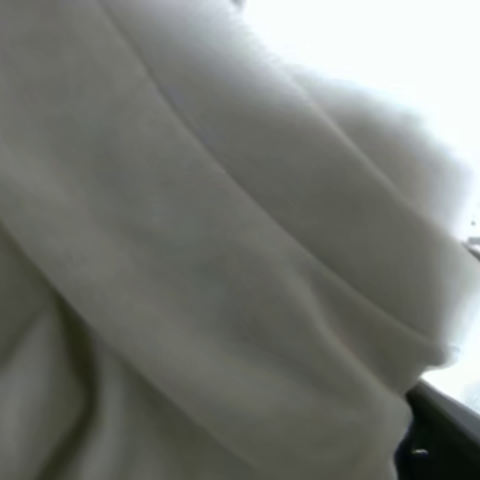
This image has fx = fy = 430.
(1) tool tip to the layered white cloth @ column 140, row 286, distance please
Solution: ~3.1 cm
